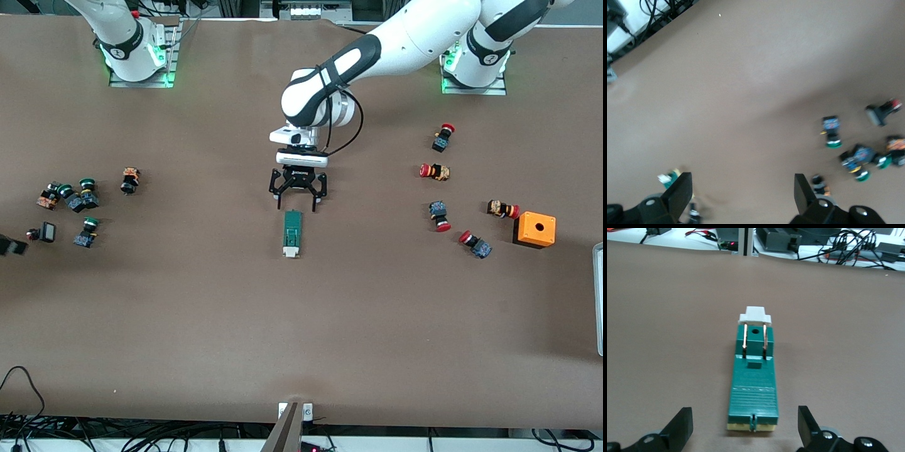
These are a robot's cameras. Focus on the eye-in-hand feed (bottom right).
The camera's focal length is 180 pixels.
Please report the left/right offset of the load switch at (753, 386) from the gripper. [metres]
right: 0.007

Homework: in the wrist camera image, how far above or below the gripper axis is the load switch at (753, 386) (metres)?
up: 0.021

